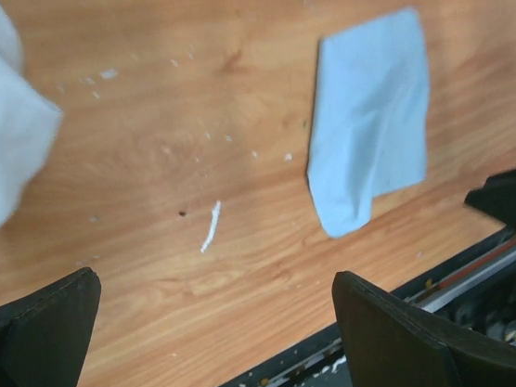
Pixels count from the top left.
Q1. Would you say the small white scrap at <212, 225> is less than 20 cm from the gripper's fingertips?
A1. Yes

